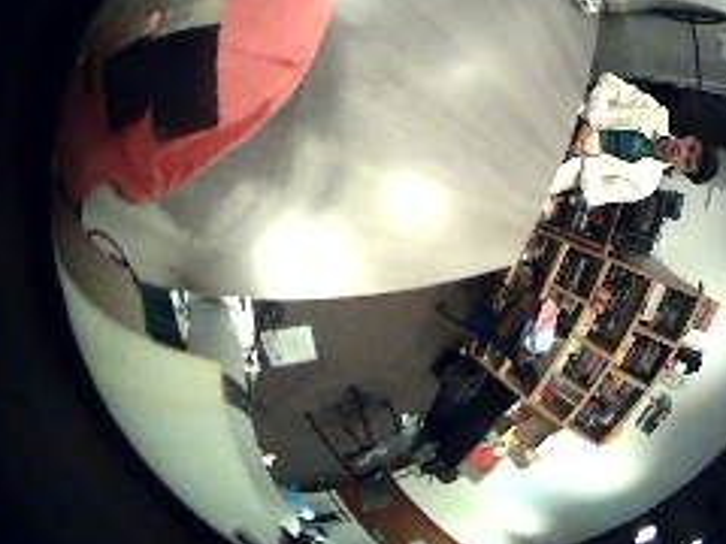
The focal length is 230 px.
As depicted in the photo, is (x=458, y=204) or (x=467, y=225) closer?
(x=458, y=204)

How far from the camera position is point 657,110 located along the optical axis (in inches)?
7.72

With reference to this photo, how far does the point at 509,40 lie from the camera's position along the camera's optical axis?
16.7cm

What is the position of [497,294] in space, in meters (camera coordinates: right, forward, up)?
(1.216, 1.936, -0.281)

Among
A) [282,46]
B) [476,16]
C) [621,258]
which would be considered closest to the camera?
[282,46]

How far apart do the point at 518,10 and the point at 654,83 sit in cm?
153.6

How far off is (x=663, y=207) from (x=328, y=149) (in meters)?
1.973

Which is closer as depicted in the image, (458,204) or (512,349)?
(458,204)

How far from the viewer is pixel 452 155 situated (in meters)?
0.257

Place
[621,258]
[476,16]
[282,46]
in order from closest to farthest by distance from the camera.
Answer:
[282,46] < [476,16] < [621,258]

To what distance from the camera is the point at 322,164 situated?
0.734 ft

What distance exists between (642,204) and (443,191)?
2149 millimetres

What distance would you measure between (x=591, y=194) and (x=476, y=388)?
1.855 meters

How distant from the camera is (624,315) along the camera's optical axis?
3.367ft

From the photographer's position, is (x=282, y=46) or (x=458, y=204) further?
(x=458, y=204)

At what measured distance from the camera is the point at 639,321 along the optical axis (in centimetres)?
87.8

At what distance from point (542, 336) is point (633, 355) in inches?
35.01

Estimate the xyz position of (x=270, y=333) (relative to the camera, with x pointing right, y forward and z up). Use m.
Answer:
(-0.519, 1.328, -0.354)

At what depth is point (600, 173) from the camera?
20.15 inches

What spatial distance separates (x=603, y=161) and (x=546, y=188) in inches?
22.91

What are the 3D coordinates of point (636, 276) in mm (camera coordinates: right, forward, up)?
(1912, 901, -249)

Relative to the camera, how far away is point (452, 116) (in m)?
0.225

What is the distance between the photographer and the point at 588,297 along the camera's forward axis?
1.233 meters
